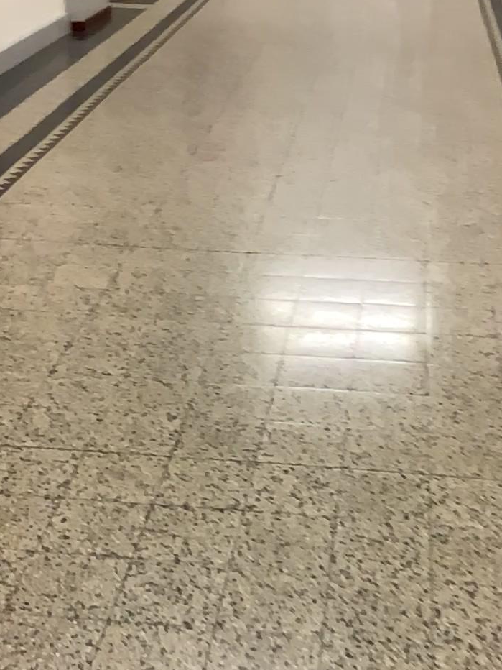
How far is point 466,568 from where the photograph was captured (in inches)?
88.9

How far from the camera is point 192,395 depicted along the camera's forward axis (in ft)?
9.62

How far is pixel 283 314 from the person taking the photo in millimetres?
3405

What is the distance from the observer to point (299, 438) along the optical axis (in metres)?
2.73

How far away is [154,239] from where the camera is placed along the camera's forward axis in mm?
4001

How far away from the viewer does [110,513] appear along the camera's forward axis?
2437mm

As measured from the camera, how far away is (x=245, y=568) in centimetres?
226

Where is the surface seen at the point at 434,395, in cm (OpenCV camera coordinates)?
(47, 15, 293)

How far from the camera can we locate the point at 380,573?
88.4 inches

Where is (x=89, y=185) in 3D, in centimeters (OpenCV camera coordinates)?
(-63, -58, 457)

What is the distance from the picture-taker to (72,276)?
3.69 m
